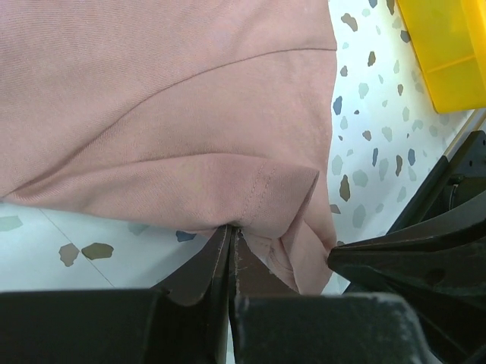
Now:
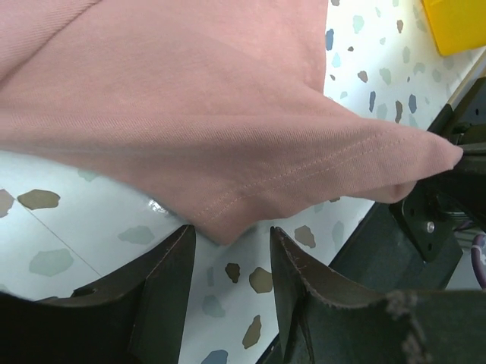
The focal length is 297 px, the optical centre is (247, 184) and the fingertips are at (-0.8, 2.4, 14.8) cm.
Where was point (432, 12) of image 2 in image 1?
[429, 77]
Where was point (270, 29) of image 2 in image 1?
[286, 102]
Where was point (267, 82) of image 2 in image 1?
[284, 147]
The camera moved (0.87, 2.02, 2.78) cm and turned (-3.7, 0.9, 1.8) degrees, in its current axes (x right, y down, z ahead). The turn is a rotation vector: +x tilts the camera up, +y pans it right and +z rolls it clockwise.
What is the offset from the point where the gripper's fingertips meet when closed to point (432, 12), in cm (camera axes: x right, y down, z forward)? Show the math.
In image 1: (429, 77)
Lens distortion: small
Corrected for the turn = (429, 77) rotated by (3.7, -0.9, -1.8) degrees = (424, 50)
Shift in y = 50 - 12 = 38 px
Pixels from centre = 50 - 184 = -134 px
Depth = (focal length * move down - pixels from centre * move ahead) / shift = (297 * 2.02 - (-134) * 2.78) / 38 = (599.94 - (-372.52)) / 38 = 972.46 / 38 = 25.6 cm
Right of the camera ≈ 16.1 cm
Down from the camera ≈ -15.1 cm
Offset = (right, down, depth) - fingertips = (16.1, -15.1, 25.6) - (-0.8, 2.4, 14.8) = (16.9, -17.5, 10.8) cm
Between the fingers? no
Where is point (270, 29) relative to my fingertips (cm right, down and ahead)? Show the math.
In image 1: (286, 102)
Lens distortion: small
Corrected for the turn = (286, 102) rotated by (3.7, -0.9, -1.8) degrees = (279, 80)
Shift in y = 80 - 29 = 51 px
Pixels from centre = 80 - 184 = -104 px
Depth = (focal length * move down - pixels from centre * move ahead) / shift = (297 * 2.02 - (-104) * 2.78) / 51 = (599.94 - (-289.12)) / 51 = 889.06 / 51 = 17.4 cm
Right of the camera = (x - centre x) * depth / focal length = (270 - 247) * 17.4 / 297 = 1.3 cm
Down from the camera = (y - centre y) * depth / focal length = (29 - 184) * 17.4 / 297 = -9.1 cm
Offset = (right, down, depth) - fingertips = (1.3, -9.1, 17.4) - (-0.8, 2.4, 14.8) = (2.1, -11.5, 2.6) cm
Between the fingers? no
